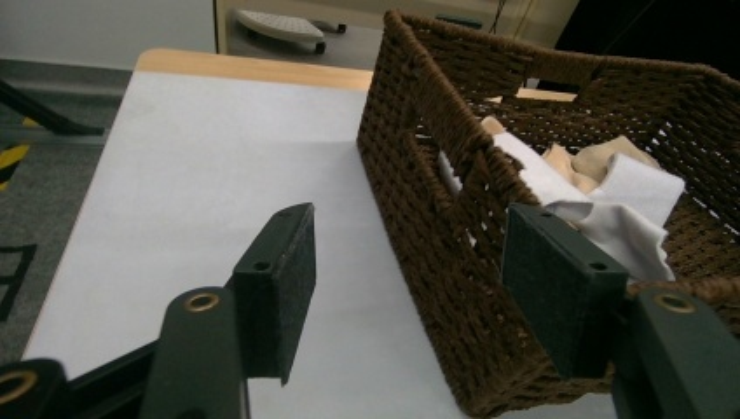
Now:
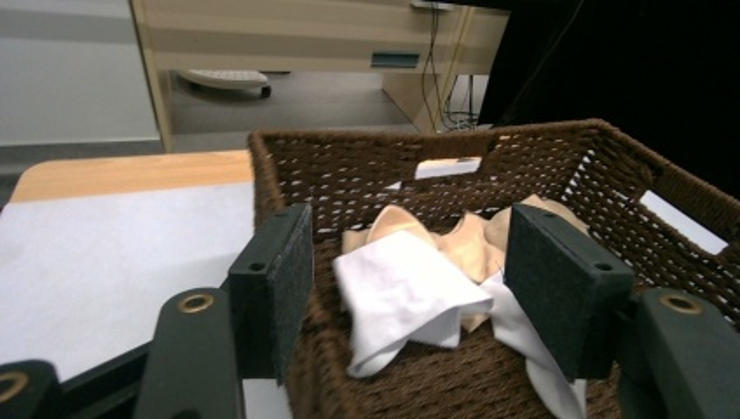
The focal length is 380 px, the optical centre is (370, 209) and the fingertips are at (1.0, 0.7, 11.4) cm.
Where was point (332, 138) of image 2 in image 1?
[456, 33]
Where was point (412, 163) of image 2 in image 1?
[519, 77]
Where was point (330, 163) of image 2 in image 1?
[447, 61]
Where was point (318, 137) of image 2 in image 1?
[444, 28]
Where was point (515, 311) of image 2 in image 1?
[611, 224]
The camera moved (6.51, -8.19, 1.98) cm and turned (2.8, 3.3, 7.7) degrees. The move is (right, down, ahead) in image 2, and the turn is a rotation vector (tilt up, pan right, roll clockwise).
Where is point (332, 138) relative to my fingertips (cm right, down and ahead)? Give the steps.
Match in image 1: (456, 33)
Lens distortion: small
With the camera's turn undone = (456, 33) rotated by (-2.8, -3.3, -7.7) degrees = (409, 48)
Disparity in y = 48 − 138 = -90 px
Pixels from centre = 48 − 209 = -161 px
Depth = (focal length × move down − pixels from centre × move ahead) ÷ disparity = (380 × (-8.19) − (-161) × 1.98) ÷ (-90) = (-3112.2 − (-318.78)) ÷ (-90) = -2793.42 ÷ (-90) = 31.0 cm
Right of the camera = (x − centre x) × depth ÷ focal length = (332 − 370) × 31.0 ÷ 380 = -3.1 cm
Down from the camera = (y − centre y) × depth ÷ focal length = (138 − 209) × 31.0 ÷ 380 = -5.8 cm
From the fingertips = (right, down, depth) − fingertips = (-3.1, -5.8, 31.0) − (1.0, 0.7, 11.4) = (-4.1, -6.5, 19.6) cm
Between the fingers? no
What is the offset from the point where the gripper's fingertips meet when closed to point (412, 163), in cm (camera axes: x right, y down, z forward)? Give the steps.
Match in image 1: (519, 77)
Lens distortion: small
With the camera's turn undone = (519, 77) rotated by (-2.8, -3.3, -7.7) degrees = (475, 83)
Disparity in y = 83 − 163 = -80 px
Pixels from centre = 83 − 209 = -126 px
Depth = (focal length × move down − pixels from centre × move ahead) ÷ disparity = (380 × (-8.19) − (-126) × 1.98) ÷ (-80) = (-3112.2 − (-249.48)) ÷ (-80) = -2862.72 ÷ (-80) = 35.8 cm
Right of the camera = (x − centre x) × depth ÷ focal length = (412 − 370) × 35.8 ÷ 380 = 4.0 cm
Down from the camera = (y − centre y) × depth ÷ focal length = (163 − 209) × 35.8 ÷ 380 = -4.3 cm
From the fingertips = (right, down, depth) − fingertips = (4.0, -4.3, 35.8) − (1.0, 0.7, 11.4) = (3.0, -5.0, 24.4) cm
Between the fingers? no
